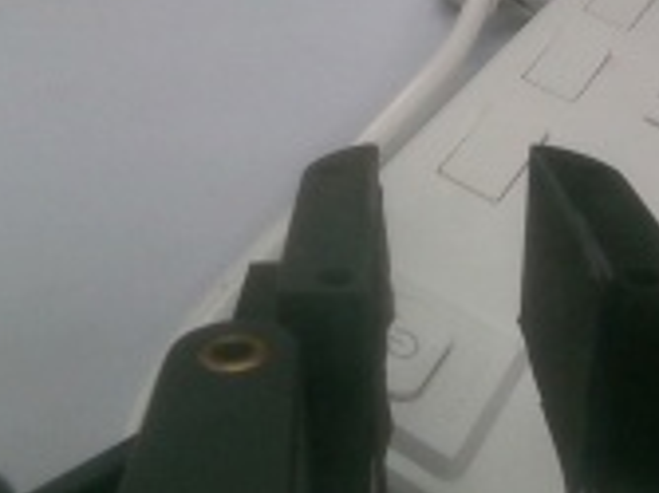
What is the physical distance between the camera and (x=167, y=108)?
0.678 ft

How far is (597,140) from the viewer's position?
18.7 centimetres

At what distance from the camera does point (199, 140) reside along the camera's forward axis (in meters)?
0.201

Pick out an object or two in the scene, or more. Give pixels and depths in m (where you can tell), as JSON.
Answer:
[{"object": "white cord", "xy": [424, 92]}, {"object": "power strip", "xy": [641, 147], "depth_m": 0.188}]

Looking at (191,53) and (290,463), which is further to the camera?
(191,53)

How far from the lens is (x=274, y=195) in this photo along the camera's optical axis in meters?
0.193

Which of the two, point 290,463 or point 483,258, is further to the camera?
point 483,258

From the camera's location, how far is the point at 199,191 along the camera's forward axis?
19.0 cm

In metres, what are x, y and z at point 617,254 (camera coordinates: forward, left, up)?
(0.080, -0.027, -0.001)

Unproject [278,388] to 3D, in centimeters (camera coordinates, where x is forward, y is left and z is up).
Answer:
(7.0, 0.4, -1.1)

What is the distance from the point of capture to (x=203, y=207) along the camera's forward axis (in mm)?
187

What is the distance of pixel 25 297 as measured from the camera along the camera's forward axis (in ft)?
0.539

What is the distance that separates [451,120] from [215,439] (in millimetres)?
130

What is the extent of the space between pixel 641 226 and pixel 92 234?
12.1 cm

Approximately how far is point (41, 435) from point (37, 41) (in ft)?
0.365

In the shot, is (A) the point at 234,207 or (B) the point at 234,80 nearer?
(A) the point at 234,207

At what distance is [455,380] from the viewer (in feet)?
0.448

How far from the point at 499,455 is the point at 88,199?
0.333 feet
